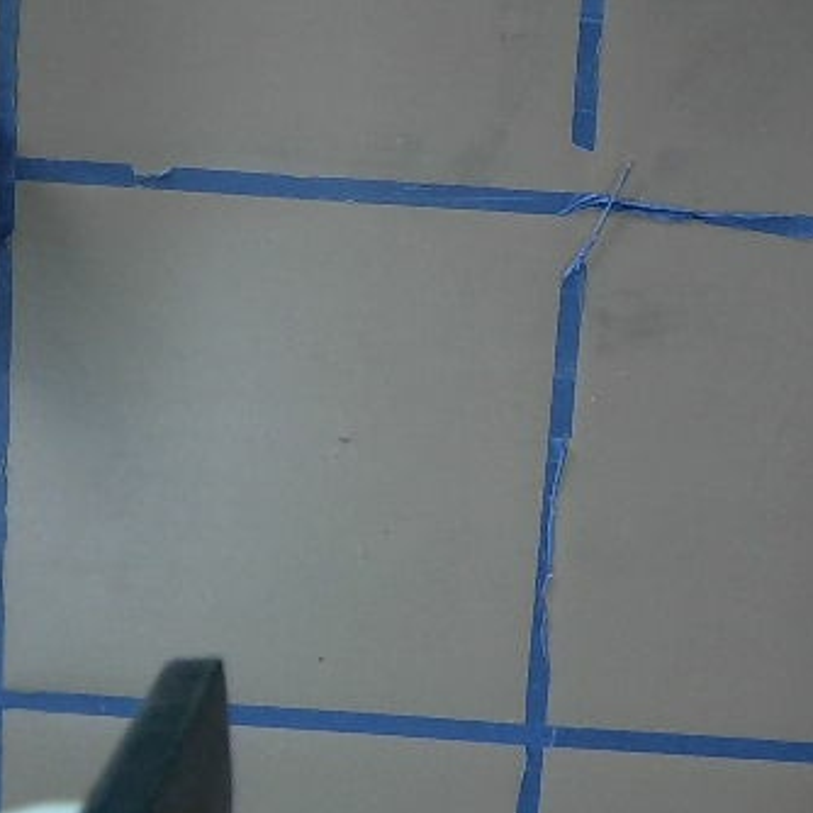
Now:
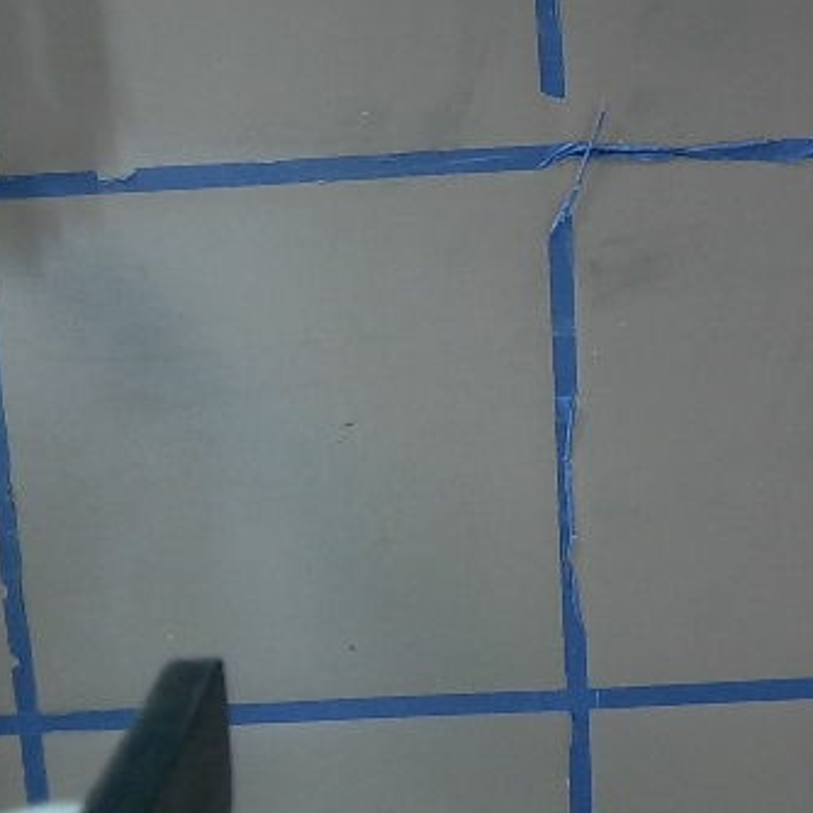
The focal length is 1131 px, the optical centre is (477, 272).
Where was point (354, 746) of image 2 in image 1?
[310, 756]
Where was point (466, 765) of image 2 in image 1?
[417, 788]
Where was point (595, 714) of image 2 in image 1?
[549, 752]
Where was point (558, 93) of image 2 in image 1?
[588, 145]
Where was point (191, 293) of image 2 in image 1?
[209, 294]
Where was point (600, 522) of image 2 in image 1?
[577, 563]
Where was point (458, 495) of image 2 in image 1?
[443, 521]
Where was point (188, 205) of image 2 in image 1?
[218, 209]
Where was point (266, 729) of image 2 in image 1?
hidden
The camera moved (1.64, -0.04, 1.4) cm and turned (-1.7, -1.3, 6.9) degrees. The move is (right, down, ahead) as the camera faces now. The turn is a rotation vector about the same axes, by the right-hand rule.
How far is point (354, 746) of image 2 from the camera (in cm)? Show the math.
Same point in image 1: (310, 756)
Lens distortion: small
With the camera's turn undone = (310, 756) rotated by (1.7, 1.3, -6.9) degrees = (394, 730)
Disparity in x = 394 - 354 = 40 px
Pixels from centre = 394 - 477 = -83 px
Depth = (focal length * move right - pixels from centre * move ahead) / disparity = (1131 * 1.64 - (-83) * 1.4) / 40 = (1854.84 - (-116.2)) / 40 = 1971.04 / 40 = 49.3 cm
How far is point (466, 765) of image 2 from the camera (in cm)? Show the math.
Same point in image 1: (417, 788)
Lens distortion: small
With the camera's turn undone = (417, 788) rotated by (1.7, 1.3, -6.9) degrees = (503, 750)
Disparity in x = 503 - 466 = 37 px
Pixels from centre = 503 - 477 = 26 px
Depth = (focal length * move right - pixels from centre * move ahead) / disparity = (1131 * 1.64 - 26 * 1.4) / 37 = (1854.84 - 36.4) / 37 = 1818.44 / 37 = 49.1 cm
